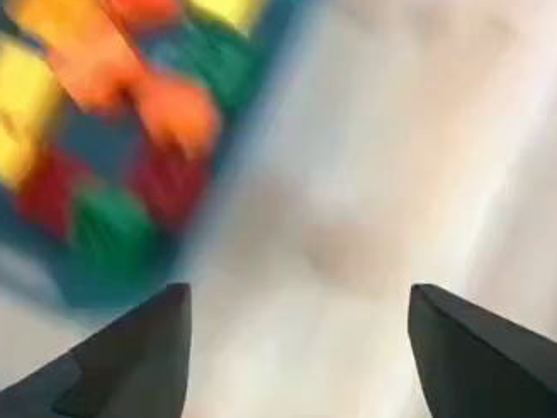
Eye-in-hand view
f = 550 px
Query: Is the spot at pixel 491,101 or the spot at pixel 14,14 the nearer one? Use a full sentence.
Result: The spot at pixel 491,101 and the spot at pixel 14,14 differ in depth, and the closer of them is the spot at pixel 14,14.
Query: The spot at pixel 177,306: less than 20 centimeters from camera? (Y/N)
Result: Y
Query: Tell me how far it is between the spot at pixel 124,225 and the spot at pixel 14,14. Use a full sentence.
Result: Taking depth into account, the spot at pixel 124,225 and the spot at pixel 14,14 are 10.9 centimeters apart.
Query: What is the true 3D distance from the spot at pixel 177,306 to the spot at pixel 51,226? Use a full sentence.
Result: From the spot at pixel 177,306 to the spot at pixel 51,226 it is 18.4 centimeters.
